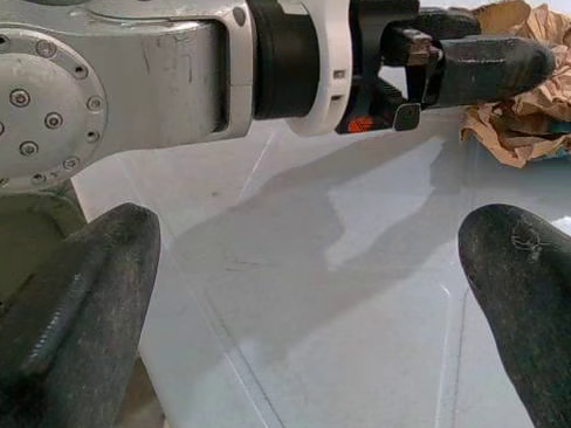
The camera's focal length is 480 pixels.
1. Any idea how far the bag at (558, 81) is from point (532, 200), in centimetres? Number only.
6.0
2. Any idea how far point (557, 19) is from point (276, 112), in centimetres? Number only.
16.4
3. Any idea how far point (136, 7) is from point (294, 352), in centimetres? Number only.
12.9
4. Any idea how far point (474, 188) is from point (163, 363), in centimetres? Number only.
14.9
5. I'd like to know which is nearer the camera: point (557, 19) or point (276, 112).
point (276, 112)
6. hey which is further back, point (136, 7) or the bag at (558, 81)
bag at (558, 81)
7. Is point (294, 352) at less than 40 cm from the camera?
Yes.
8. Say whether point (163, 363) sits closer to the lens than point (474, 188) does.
Yes.
